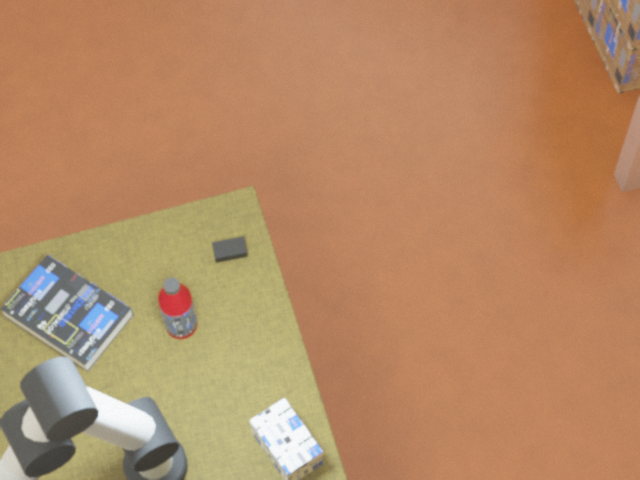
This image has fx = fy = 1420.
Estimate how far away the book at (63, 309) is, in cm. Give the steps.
Real size: about 21.5 cm
Opposite edges: (23, 283), (111, 341)
Size in the image = sqrt((111 - 23)^2 + (341 - 283)^2) = 105 px
Depth = focal length * real size / size in the image = 1420 * 21.5 / 105 = 290.8 cm
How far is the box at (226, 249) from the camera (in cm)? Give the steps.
Real size: about 6.2 cm
Opposite edges: (214, 252), (245, 246)
Size in the image = sqrt((245 - 214)^2 + (252 - 246)^2) = 32 px
Depth = focal length * real size / size in the image = 1420 * 6.2 / 32 = 275.1 cm
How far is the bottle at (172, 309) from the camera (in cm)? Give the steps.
Real size: about 6.2 cm
Opposite edges: (161, 312), (193, 304)
Size in the image = sqrt((193 - 161)^2 + (312 - 304)^2) = 33 px
Depth = focal length * real size / size in the image = 1420 * 6.2 / 33 = 266.8 cm
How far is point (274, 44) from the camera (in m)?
3.937
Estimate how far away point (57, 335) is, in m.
2.741
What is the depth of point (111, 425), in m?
2.298
